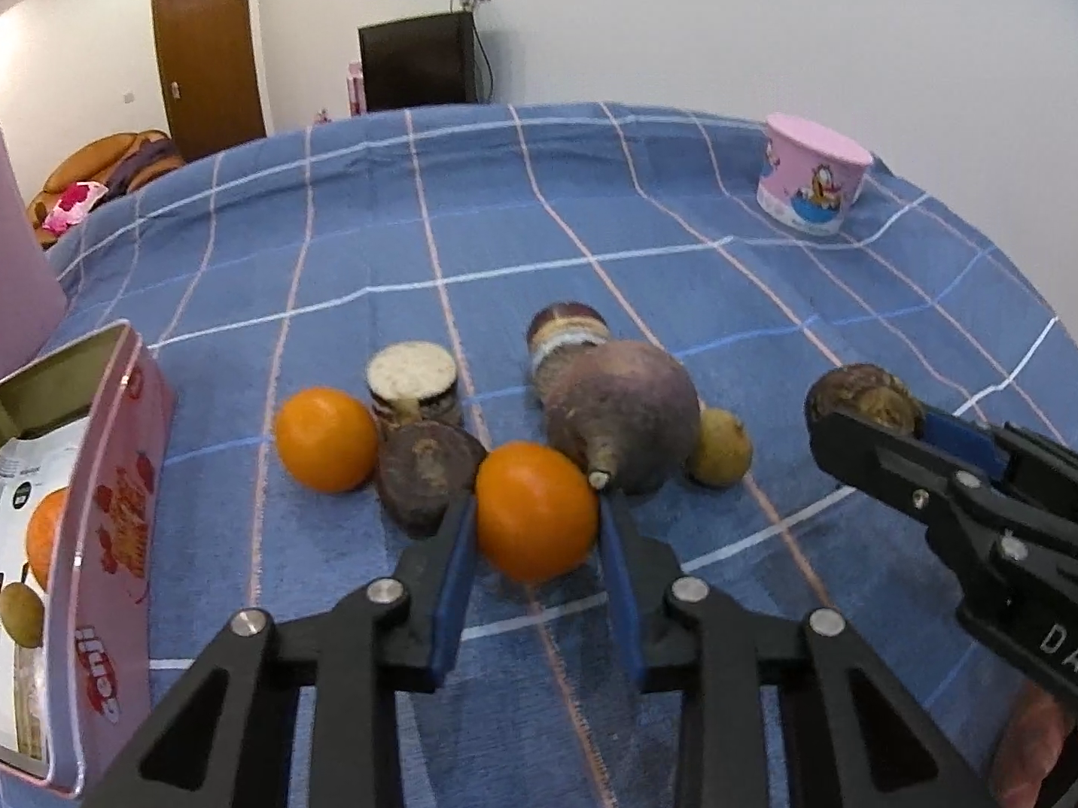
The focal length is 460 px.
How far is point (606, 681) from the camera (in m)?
0.11
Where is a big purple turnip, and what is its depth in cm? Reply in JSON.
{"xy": [616, 415], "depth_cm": 12.6}
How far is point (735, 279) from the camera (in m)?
0.25
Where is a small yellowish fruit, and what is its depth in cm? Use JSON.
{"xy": [721, 457], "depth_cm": 14.4}
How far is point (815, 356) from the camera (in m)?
0.20
